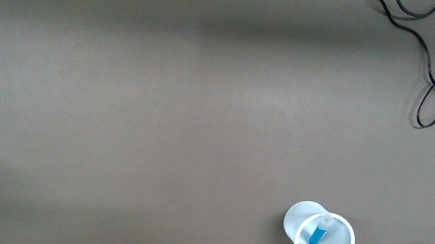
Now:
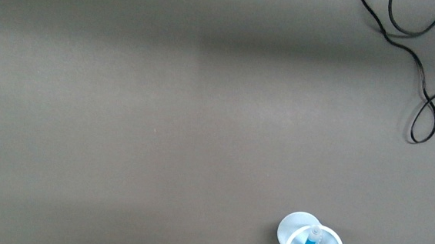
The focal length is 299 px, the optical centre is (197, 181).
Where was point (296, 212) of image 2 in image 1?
[302, 202]
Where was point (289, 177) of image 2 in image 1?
[294, 166]
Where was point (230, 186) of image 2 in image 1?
[235, 177]
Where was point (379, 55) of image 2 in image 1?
[384, 38]
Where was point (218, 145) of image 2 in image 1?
[221, 135]
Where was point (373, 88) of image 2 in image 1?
[378, 72]
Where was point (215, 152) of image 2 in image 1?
[218, 141]
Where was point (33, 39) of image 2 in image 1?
[23, 26]
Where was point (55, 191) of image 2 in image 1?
[51, 187]
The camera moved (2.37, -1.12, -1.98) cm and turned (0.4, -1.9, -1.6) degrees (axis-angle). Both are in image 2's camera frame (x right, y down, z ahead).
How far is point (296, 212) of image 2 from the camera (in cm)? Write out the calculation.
In image 1: (302, 202)
Lens distortion: small
With the camera's turn undone = (302, 202) rotated by (-0.4, 1.9, 1.6) degrees = (313, 207)
Parallax in x = 313 - 296 = 17 px
Pixels from centre = 313 - 197 = 116 px
Depth = (focal length * move right - pixels from centre * move ahead) / parallax = (299 * 2.37 - 116 * (-1.98)) / 17 = (708.63 - (-229.68)) / 17 = 938.31 / 17 = 55.2 cm
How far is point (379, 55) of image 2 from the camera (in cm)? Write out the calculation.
In image 1: (384, 38)
Lens distortion: small
With the camera's turn undone = (384, 38) rotated by (-0.4, 1.9, 1.6) degrees = (401, 43)
Parallax in x = 401 - 379 = 22 px
Pixels from centre = 401 - 197 = 204 px
Depth = (focal length * move right - pixels from centre * move ahead) / parallax = (299 * 2.37 - 204 * (-1.98)) / 22 = (708.63 - (-403.92)) / 22 = 1112.55 / 22 = 50.6 cm
